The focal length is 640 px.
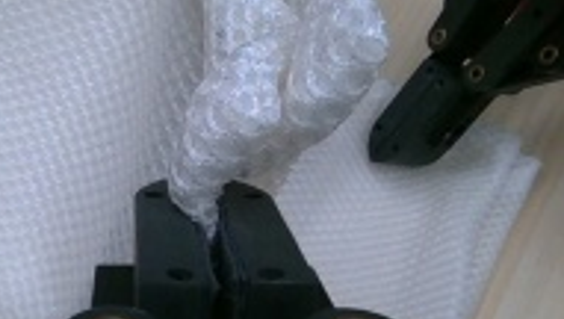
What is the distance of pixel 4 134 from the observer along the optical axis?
16.3cm

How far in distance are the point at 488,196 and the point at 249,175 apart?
16.3cm

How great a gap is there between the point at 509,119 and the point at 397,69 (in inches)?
1.94

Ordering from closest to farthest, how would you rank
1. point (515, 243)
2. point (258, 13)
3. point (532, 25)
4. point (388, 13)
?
point (258, 13)
point (532, 25)
point (515, 243)
point (388, 13)

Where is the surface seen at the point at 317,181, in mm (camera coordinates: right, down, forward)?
(12, 8, 240)

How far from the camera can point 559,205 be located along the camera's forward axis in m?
0.262

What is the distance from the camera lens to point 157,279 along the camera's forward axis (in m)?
0.082

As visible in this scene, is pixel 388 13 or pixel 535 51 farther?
pixel 388 13

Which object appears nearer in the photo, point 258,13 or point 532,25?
point 258,13

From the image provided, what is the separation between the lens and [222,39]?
0.110 meters

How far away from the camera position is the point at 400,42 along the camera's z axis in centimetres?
30.7

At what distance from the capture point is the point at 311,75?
4.16 inches

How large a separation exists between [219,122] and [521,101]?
0.219m

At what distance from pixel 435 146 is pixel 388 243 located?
3.8 cm

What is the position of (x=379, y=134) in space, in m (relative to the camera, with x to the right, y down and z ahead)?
(0.034, -0.008, 0.248)

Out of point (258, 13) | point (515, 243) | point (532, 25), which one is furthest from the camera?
point (515, 243)

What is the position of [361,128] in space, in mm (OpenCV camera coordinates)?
(29, -11, 259)

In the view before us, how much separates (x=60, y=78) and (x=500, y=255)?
0.553ft

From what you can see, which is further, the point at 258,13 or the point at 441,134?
the point at 441,134

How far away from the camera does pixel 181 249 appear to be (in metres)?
0.092

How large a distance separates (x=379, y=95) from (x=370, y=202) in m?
0.051

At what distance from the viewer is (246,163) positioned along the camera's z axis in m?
0.109

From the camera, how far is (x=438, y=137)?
0.784 ft
